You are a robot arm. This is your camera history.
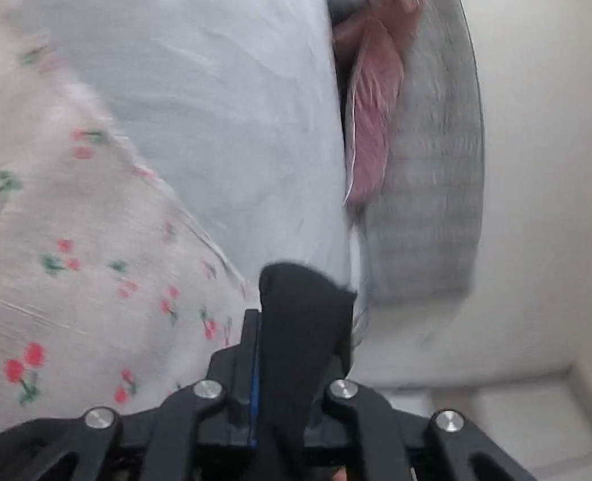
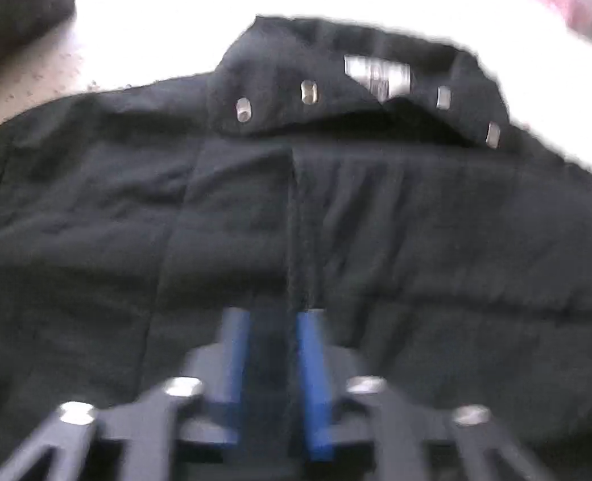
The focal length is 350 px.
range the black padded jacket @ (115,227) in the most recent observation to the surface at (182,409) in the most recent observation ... 0.13 metres
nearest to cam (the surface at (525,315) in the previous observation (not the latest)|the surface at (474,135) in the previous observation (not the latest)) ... the surface at (474,135) in the previous observation (not the latest)
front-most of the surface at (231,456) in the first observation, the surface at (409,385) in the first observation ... the surface at (231,456) in the first observation
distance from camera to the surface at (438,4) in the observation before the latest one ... 1.29 metres
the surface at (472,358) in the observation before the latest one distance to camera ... 1.82 metres
